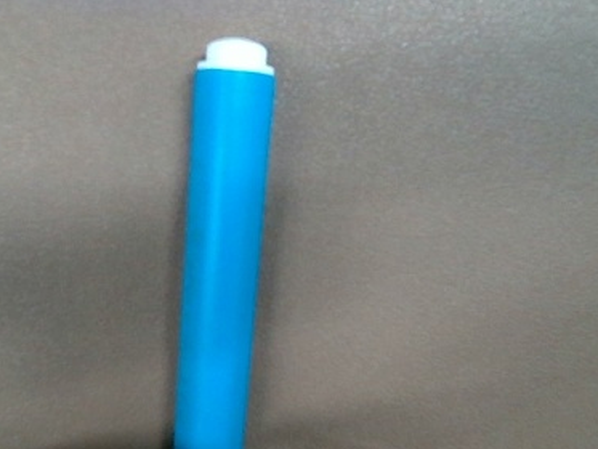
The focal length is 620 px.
Q1. Distance of the surface at (555,222) from the lens (cm)?
A1. approximately 14.3 centimetres

Q2. Distance of the surface at (324,82) from the lens (cm)?
A2. approximately 13.2 centimetres

Q3. Distance of the surface at (72,206) from the lens (cm)?
A3. approximately 13.0 centimetres

Q4. Distance of the surface at (5,307) from the lens (cm)?
A4. approximately 13.2 centimetres

Q5. Distance of the surface at (444,420) from the lens (cm)?
A5. approximately 14.8 centimetres

Q6. Distance of the surface at (329,292) from the lens (cm)?
A6. approximately 14.0 centimetres

